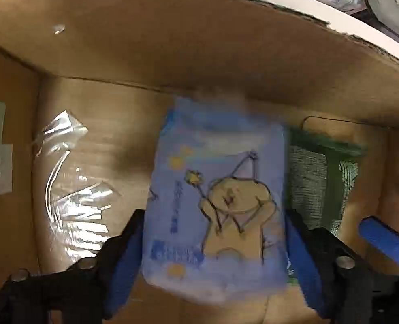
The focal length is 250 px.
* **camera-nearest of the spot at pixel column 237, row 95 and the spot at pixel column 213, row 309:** The spot at pixel column 237, row 95
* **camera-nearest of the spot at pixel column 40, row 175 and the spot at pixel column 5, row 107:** The spot at pixel column 5, row 107
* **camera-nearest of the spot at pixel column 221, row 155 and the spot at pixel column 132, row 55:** The spot at pixel column 132, row 55
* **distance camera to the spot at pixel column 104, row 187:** 16cm
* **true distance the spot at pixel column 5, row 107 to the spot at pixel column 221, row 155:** 12cm
